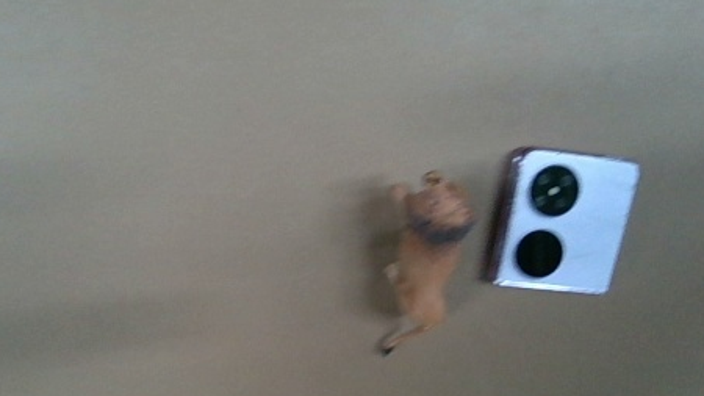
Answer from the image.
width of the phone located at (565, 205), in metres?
I'd put it at 0.075 metres.
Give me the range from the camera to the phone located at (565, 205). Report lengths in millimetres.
Looks like 353 millimetres.
